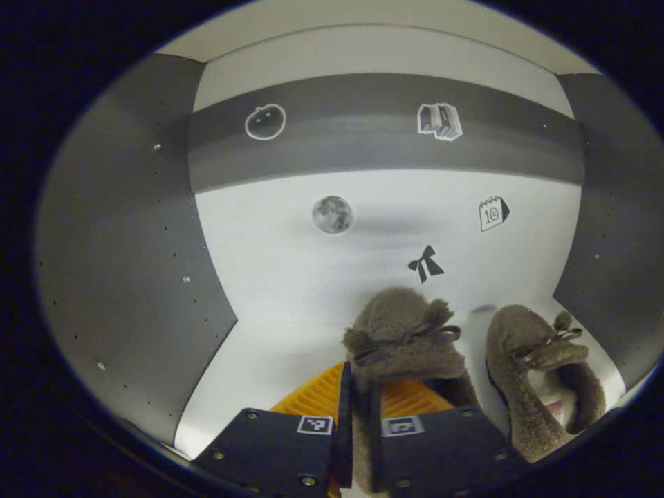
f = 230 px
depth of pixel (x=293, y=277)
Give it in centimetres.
24.3 centimetres
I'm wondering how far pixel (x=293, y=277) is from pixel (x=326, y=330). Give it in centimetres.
8.1 centimetres
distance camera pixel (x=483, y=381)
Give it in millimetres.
132 millimetres
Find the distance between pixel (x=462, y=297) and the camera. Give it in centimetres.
23.0 centimetres
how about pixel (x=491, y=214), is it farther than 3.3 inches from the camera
yes
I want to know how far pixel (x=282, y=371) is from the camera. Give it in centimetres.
18.6 centimetres
